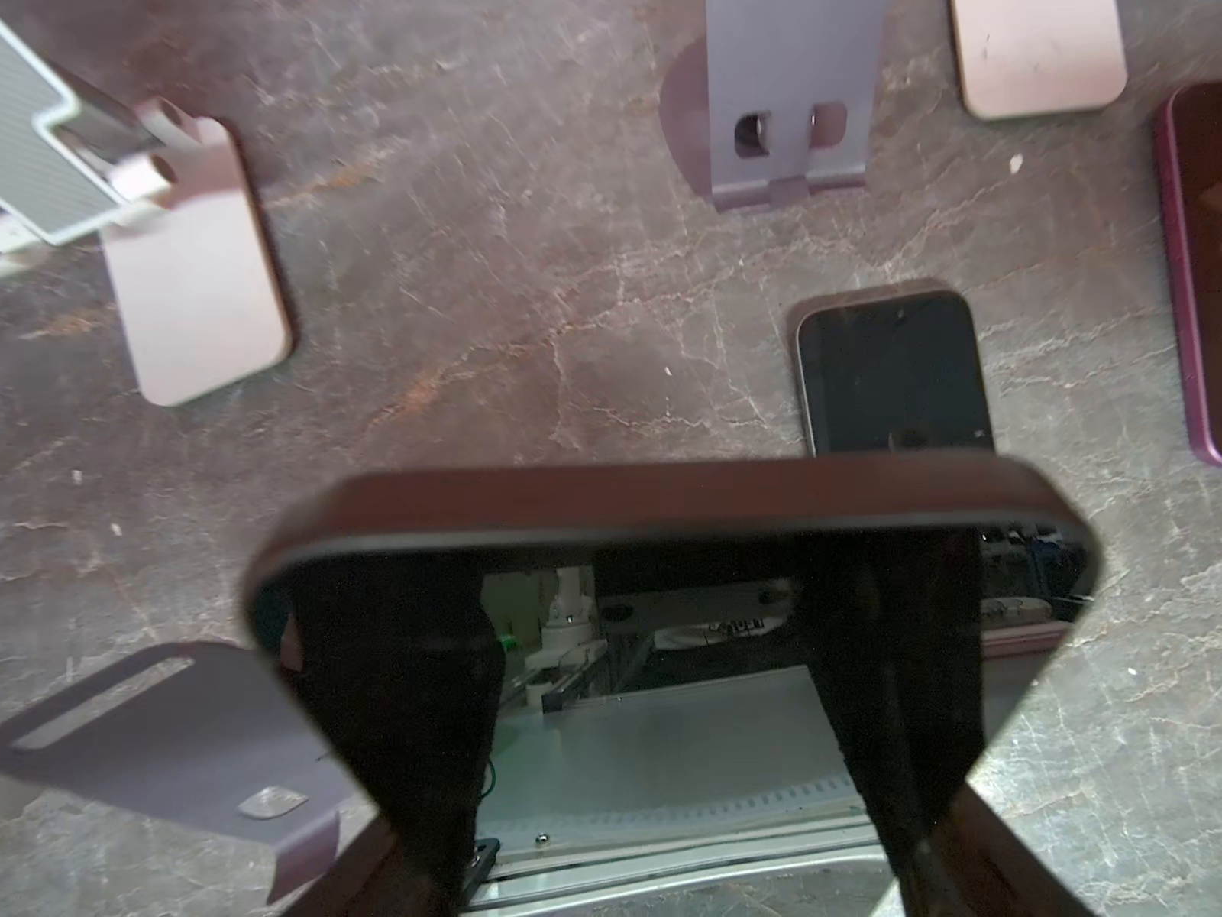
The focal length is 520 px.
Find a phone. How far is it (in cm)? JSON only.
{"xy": [890, 377], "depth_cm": 20.7}
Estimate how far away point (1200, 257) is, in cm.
20.5
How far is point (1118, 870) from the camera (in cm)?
19.7
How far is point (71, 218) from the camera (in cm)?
18.4
